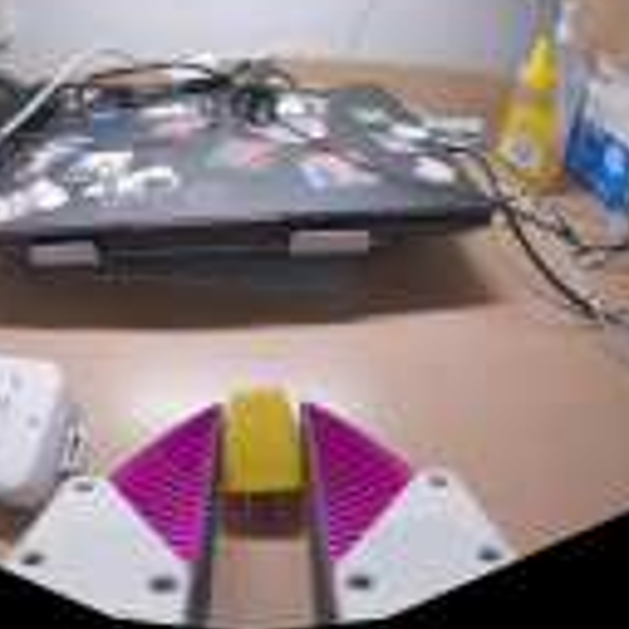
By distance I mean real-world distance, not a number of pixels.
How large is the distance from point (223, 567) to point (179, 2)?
2.161 ft

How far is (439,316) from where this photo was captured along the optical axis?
0.868 feet

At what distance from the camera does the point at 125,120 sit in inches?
12.57

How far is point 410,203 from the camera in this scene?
24.1 cm

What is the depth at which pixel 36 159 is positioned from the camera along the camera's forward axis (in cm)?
26.7

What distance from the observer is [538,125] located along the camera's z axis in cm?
34.1

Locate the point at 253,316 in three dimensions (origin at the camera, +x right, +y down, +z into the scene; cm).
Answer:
(-3.6, 0.2, 25.6)

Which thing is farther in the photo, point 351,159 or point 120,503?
point 351,159

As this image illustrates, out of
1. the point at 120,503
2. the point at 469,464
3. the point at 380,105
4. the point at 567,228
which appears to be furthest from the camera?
the point at 380,105

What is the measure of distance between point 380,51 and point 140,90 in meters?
0.392

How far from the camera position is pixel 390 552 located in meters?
0.080

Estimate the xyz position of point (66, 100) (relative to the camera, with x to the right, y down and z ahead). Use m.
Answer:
(-0.263, -0.224, 0.363)

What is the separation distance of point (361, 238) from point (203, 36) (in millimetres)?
497

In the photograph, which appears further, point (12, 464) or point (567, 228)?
point (567, 228)

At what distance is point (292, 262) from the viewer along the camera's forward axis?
0.287 meters

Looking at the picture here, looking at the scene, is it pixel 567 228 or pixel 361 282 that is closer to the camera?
pixel 361 282

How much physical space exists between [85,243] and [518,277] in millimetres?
291

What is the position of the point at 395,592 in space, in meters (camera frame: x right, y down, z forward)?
(0.018, 0.054, 0.068)

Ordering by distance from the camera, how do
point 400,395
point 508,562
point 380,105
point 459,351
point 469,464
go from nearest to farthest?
point 508,562
point 469,464
point 400,395
point 459,351
point 380,105

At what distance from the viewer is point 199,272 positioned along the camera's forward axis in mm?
275

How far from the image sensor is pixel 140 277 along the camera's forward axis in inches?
10.60

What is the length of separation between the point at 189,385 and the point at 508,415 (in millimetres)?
173

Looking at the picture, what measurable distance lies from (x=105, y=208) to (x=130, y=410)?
4.56 inches
